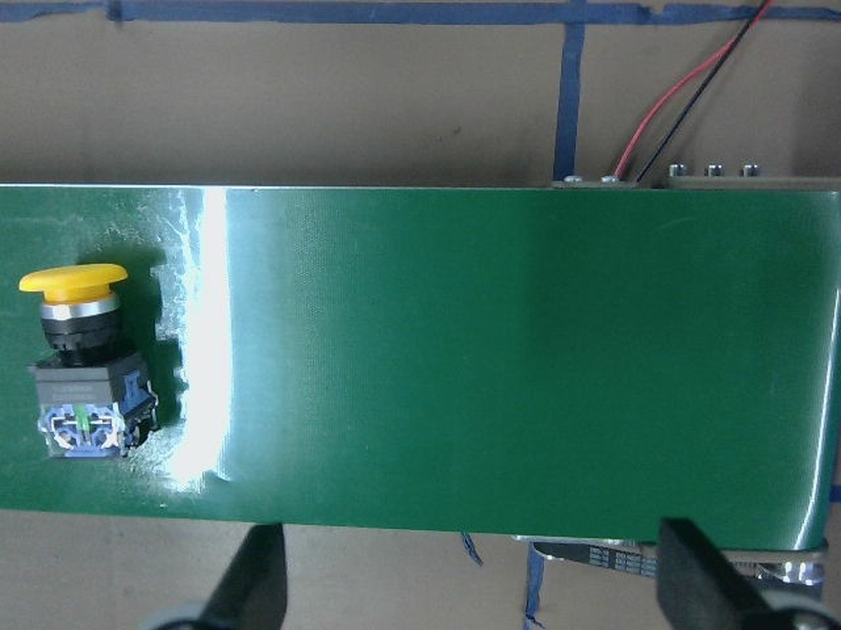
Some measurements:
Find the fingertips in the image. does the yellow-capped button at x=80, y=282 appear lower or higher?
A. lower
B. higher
B
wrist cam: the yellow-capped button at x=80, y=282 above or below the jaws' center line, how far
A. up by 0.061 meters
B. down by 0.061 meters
A
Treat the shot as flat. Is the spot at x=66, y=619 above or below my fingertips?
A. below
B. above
A
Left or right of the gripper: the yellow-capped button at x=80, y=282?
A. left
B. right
A
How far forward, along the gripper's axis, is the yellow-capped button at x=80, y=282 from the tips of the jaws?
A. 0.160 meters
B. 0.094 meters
B
